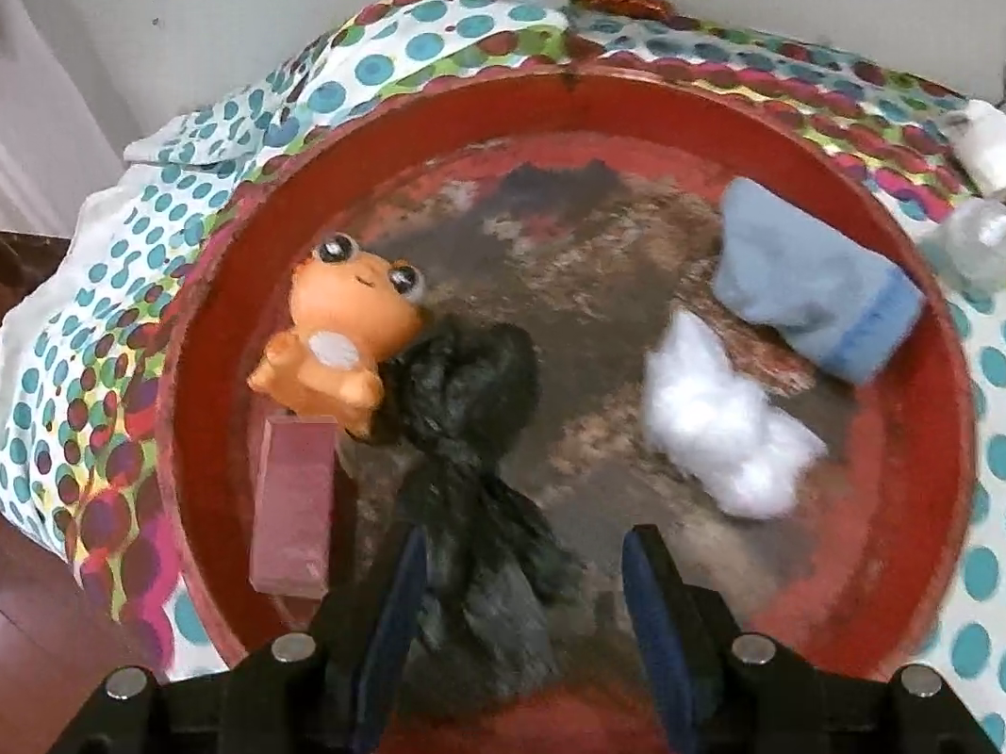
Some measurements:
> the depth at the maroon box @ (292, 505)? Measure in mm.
Roughly 180mm from the viewpoint.
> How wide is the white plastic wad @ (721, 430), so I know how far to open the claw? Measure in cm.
Approximately 4.1cm.
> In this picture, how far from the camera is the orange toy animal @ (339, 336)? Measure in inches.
Around 7.9in.
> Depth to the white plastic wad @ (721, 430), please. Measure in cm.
The white plastic wad @ (721, 430) sits about 18.0cm away.
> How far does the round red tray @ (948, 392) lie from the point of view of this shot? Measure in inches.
I'd estimate 7.3in.
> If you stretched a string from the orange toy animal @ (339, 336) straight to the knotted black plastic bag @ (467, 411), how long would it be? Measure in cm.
About 5.4cm apart.
